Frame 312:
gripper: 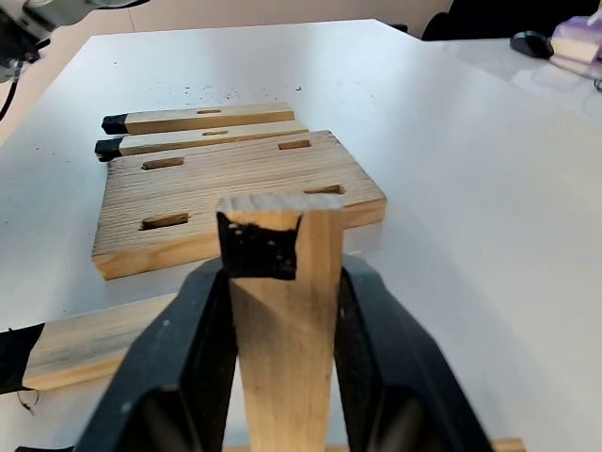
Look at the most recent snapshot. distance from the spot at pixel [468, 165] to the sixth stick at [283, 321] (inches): 13
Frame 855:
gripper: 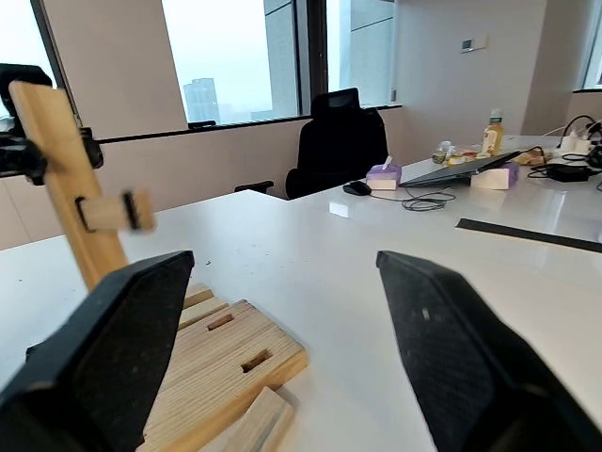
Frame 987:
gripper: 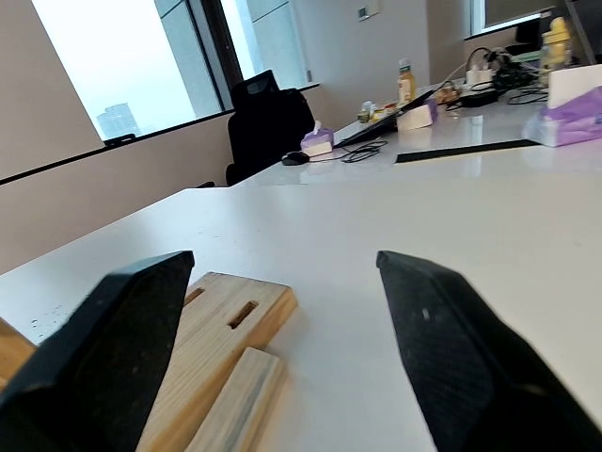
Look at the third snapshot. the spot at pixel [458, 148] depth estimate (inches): 23
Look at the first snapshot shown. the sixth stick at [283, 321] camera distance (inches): 3
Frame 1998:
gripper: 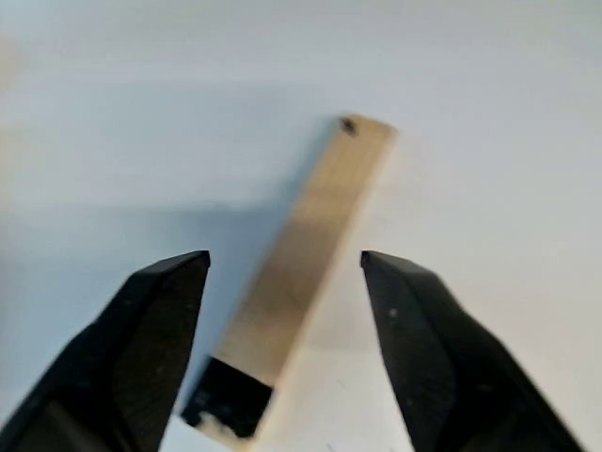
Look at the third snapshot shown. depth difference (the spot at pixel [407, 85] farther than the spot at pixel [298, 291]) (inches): 33
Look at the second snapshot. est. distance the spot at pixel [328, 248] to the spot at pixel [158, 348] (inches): 21
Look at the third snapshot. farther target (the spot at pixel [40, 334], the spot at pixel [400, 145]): spot at pixel [400, 145]
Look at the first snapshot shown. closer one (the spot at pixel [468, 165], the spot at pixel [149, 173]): spot at pixel [149, 173]
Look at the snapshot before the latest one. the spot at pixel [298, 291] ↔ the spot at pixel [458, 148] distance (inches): 19
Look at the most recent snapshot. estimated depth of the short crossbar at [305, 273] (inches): 4
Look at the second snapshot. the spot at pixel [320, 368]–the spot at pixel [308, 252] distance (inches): 11
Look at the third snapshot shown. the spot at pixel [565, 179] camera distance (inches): 15
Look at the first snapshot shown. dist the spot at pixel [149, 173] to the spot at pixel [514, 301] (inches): 13
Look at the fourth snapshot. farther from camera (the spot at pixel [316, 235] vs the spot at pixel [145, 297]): spot at pixel [316, 235]
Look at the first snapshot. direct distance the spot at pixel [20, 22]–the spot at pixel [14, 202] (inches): 7
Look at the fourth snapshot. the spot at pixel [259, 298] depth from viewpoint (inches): 4
